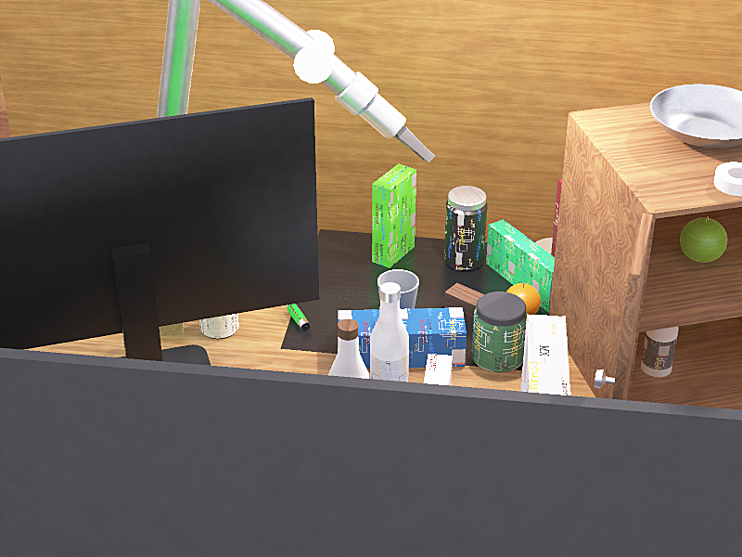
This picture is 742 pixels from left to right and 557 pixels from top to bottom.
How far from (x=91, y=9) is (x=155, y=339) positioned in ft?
2.790

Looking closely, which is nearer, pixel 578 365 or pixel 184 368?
pixel 184 368

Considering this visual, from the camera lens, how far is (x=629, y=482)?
1.724 meters

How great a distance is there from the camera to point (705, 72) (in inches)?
98.37

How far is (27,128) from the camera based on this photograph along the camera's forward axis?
2.767 meters

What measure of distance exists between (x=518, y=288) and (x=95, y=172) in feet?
2.540

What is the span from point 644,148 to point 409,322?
480mm

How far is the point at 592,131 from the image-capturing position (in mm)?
2020

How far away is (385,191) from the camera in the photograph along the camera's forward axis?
2.344 metres

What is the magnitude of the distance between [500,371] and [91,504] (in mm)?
698

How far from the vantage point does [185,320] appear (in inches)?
82.12

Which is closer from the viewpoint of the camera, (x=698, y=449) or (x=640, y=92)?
(x=698, y=449)

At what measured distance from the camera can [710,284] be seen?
202.6cm

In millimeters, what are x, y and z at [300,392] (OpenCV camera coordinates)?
(-91, 148, 1711)

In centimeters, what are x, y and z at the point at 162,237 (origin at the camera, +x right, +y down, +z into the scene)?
(-31.5, -6.2, 198.9)

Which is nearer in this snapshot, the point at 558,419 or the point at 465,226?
the point at 558,419

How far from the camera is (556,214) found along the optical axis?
7.550 ft
